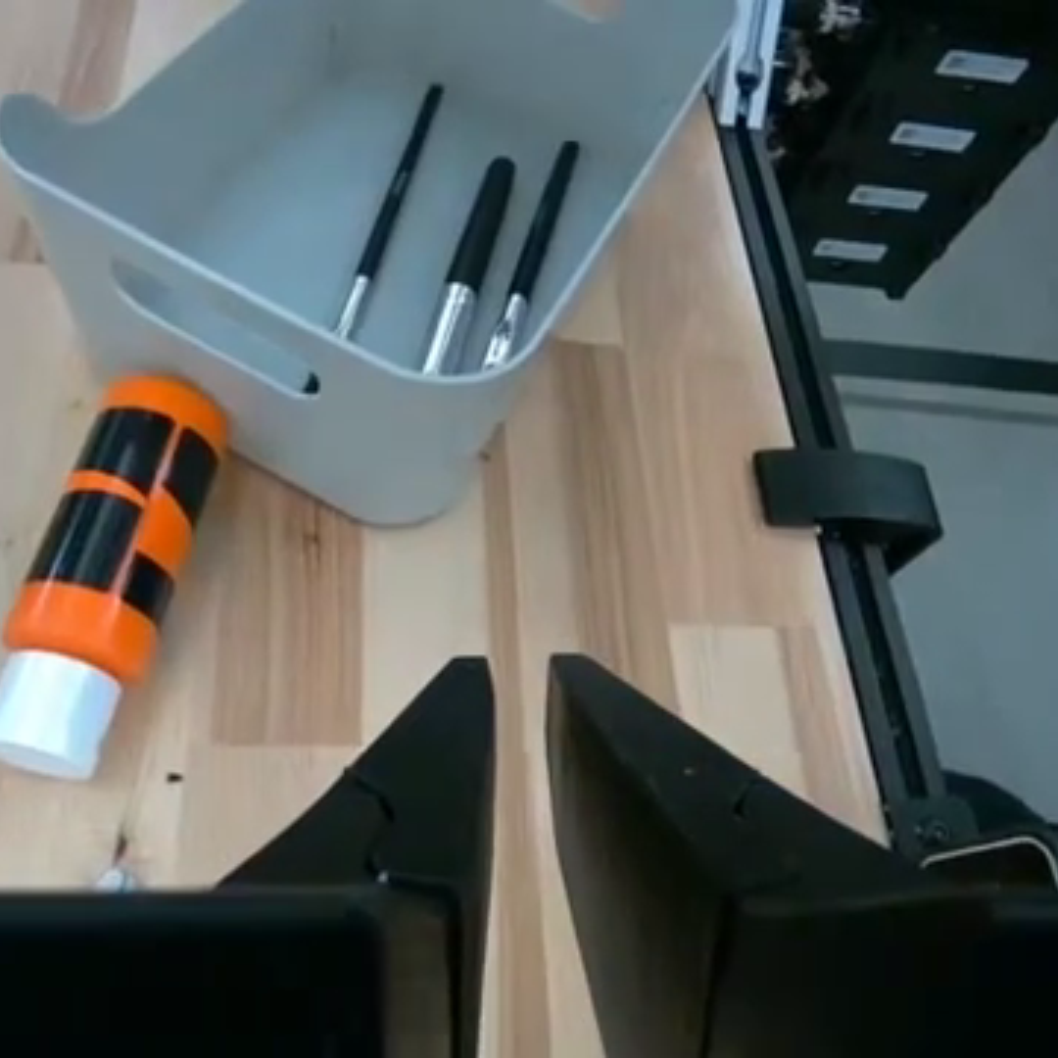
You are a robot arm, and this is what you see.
1. If a grasp were aimed at the exact centre of this view, on which side of the orange bottle located at (116, 548) would the gripper close, left or right?
A) right
B) left
A
2. If you traced a finger across the picture starting from its right side, would it hit the orange bottle located at (116, 548) after the silver ferrule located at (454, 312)?
A) no
B) yes
B
3. Suppose the image is rotated 180 degrees. Which of the orange bottle located at (116, 548) or the silver ferrule would end up nearer the bottom edge?
A) the orange bottle
B) the silver ferrule
B
